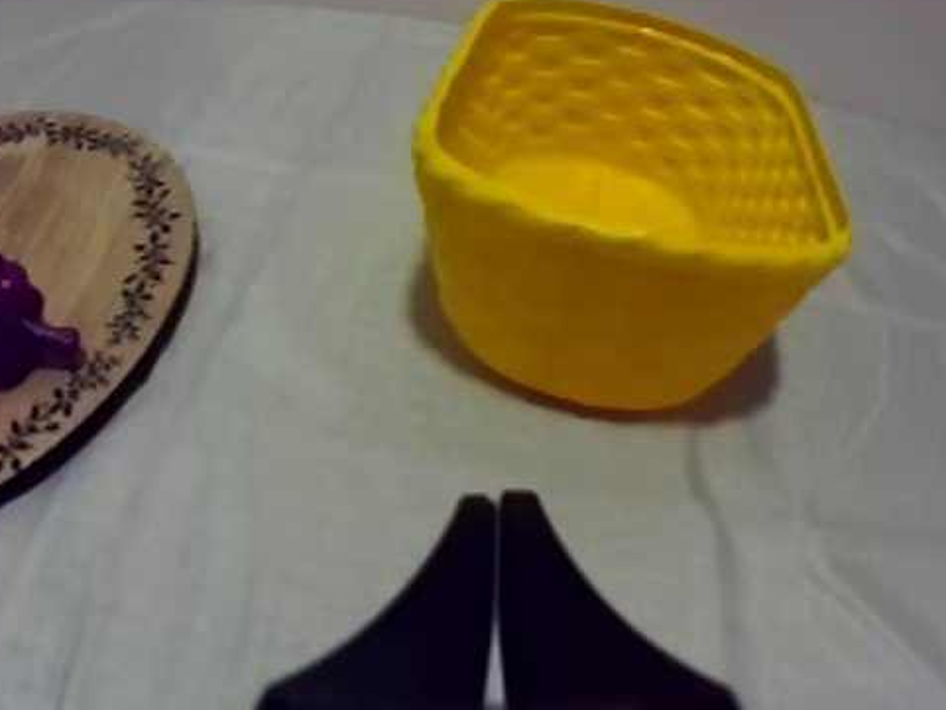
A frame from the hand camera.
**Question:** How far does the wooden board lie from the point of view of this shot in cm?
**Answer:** 36

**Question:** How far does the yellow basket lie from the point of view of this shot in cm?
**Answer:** 27

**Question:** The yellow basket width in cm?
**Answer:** 16

